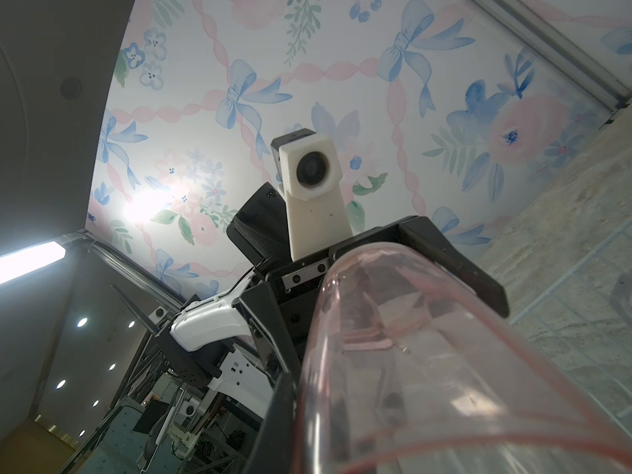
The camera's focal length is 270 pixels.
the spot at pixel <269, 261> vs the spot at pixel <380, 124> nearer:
spot at pixel <269, 261>
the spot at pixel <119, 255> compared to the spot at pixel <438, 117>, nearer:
spot at pixel <438, 117>
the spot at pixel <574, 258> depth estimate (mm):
414
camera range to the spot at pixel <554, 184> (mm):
532
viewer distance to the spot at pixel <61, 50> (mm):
1067
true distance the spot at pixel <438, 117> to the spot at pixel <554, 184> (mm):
247
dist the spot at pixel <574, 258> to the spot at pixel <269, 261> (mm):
450
